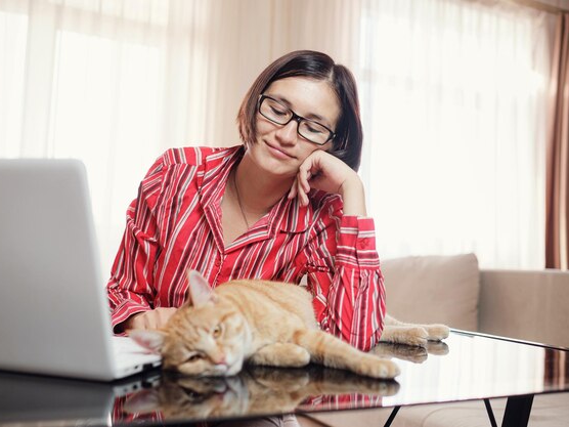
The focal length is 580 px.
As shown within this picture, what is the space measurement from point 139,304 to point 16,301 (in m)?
0.47

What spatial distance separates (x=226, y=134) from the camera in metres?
3.22

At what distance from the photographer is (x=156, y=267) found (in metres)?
1.25

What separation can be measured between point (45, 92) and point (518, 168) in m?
3.11

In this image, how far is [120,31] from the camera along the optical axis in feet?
9.81

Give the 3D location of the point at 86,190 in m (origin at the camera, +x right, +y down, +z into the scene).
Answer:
(-0.20, -0.02, 0.59)

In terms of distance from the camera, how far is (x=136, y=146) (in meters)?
3.03

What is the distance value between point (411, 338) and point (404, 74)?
3000 millimetres

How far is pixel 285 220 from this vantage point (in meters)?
1.30

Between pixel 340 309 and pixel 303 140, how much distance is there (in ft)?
1.23

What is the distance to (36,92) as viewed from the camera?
9.24ft

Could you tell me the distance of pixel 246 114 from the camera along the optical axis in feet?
4.40

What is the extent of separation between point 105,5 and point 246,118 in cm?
202

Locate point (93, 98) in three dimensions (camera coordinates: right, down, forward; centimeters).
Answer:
(-97, -58, 293)

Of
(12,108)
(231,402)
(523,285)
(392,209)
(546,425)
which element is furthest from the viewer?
(392,209)

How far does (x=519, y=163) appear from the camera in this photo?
411cm

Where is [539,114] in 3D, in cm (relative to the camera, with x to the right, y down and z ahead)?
(185, -72, 417)

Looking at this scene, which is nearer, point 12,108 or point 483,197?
point 12,108

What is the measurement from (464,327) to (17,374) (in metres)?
2.00

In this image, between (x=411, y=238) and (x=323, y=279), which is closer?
(x=323, y=279)

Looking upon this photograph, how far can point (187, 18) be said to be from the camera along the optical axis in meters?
3.15

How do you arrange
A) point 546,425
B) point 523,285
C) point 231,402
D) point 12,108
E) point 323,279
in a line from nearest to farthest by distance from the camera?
point 231,402 < point 323,279 < point 546,425 < point 523,285 < point 12,108

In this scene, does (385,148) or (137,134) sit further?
(385,148)
